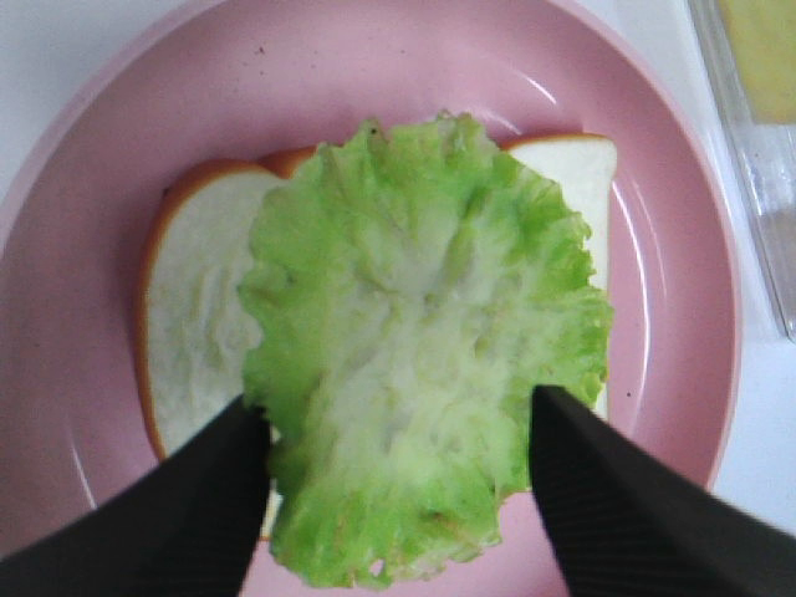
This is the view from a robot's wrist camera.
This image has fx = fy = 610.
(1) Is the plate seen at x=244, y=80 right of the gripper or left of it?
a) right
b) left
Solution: b
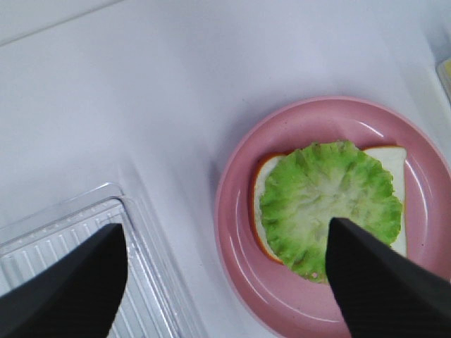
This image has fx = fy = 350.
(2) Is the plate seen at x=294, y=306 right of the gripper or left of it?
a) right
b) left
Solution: a
